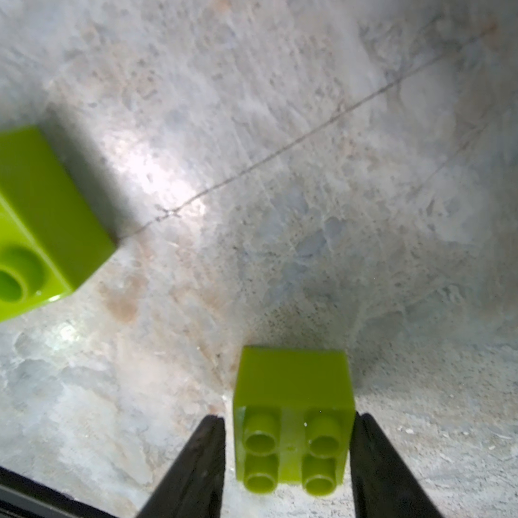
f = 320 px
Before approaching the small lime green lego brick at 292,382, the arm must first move 0.002 m to the right and 0.018 m up.
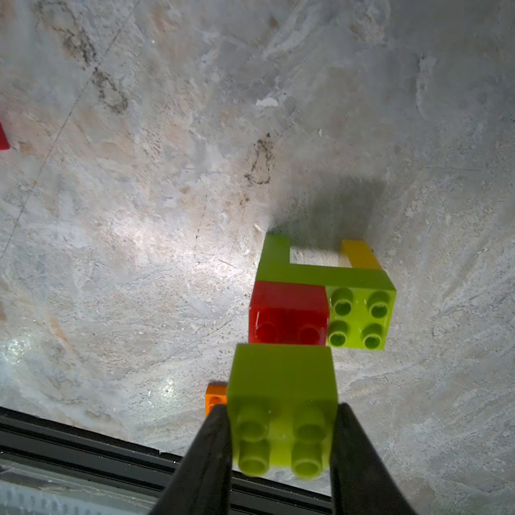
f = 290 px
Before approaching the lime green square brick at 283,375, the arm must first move 0.001 m to the right and 0.020 m up.
